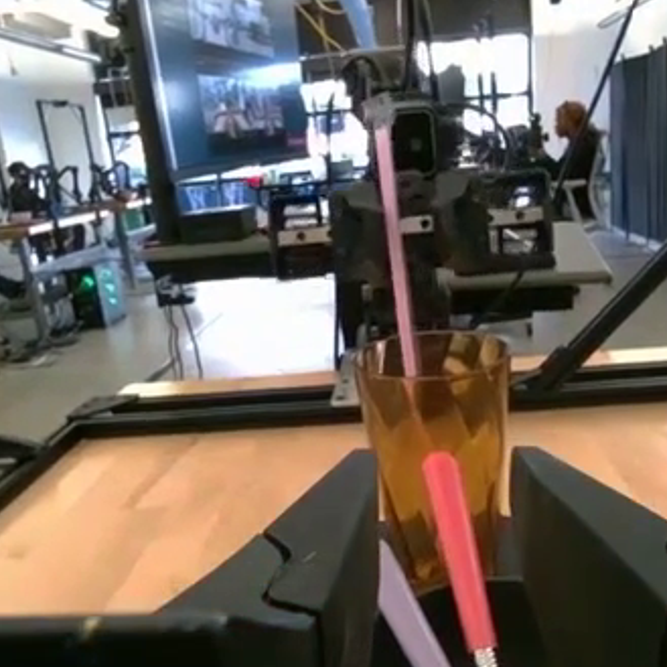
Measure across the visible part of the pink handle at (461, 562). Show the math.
True size ≈ 9.3 cm
Endpoints: (437, 452), (481, 648)
Size in pixels = √((481 - 437)² + (648 - 452)²) = 201 px
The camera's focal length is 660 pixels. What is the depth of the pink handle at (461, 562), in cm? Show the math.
Distance = focal length · true size / size in pixels = 660 · 9.3 / 201 = 30.5 cm
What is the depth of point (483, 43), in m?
4.55
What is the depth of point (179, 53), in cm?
109.9
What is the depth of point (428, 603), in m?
0.30
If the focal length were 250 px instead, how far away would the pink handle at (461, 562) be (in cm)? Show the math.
Distance = focal length · true size / size in pixels = 250 · 9.3 / 201 = 11.6 cm
